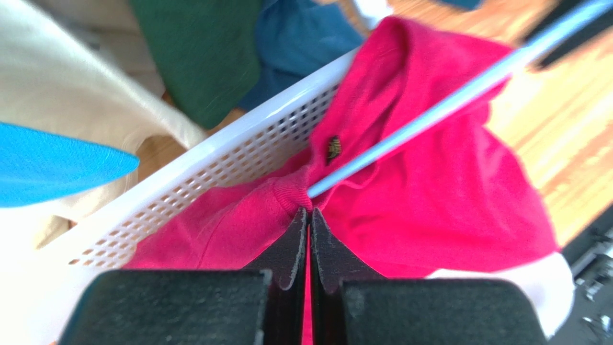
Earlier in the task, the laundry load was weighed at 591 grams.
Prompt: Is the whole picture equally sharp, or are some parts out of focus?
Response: Some parts are out of focus, with the right side looking noticeably blurry.

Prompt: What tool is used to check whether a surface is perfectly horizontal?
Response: A spirit level

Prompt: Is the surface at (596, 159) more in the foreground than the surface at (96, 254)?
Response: no

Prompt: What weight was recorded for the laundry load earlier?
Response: The laundry load was recorded at 591 grams.

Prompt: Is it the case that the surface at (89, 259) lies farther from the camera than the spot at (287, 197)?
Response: yes

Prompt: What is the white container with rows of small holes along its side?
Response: Basket

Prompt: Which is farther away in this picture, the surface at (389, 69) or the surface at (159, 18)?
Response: the surface at (389, 69)

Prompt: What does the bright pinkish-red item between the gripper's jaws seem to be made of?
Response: It seems to be made of soft fabric.

